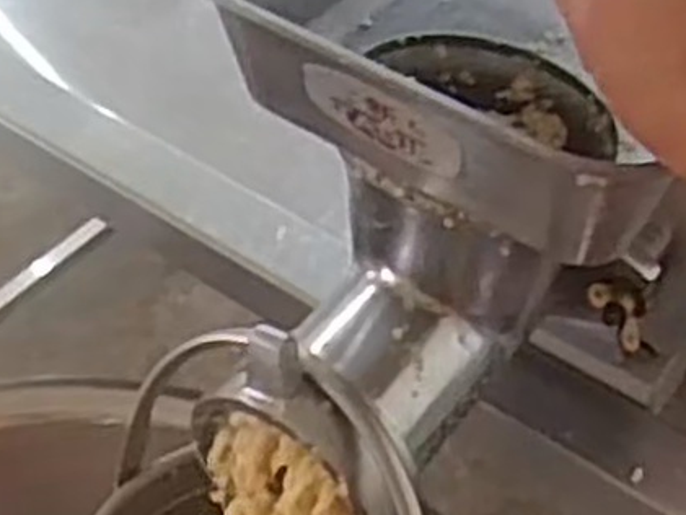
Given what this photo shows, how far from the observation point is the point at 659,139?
0.352m

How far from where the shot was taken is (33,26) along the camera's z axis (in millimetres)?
972

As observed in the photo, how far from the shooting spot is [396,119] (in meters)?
0.417

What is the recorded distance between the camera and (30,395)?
88.4 centimetres

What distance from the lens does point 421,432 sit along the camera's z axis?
19.47 inches

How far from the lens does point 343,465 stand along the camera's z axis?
0.463 m

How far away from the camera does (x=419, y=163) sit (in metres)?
0.428

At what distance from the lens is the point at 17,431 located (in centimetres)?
87.2

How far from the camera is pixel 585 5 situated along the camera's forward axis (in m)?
0.359
